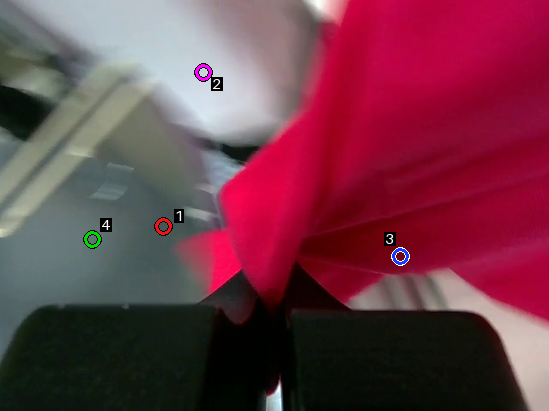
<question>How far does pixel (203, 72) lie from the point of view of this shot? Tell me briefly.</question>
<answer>That's 5.4 inches.</answer>
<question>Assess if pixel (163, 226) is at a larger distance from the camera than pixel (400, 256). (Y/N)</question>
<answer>Y</answer>
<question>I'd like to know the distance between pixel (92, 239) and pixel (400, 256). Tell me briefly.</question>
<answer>About 12.6 inches.</answer>
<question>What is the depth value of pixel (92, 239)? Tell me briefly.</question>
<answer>It's roughly 13.9 inches from the lens.</answer>
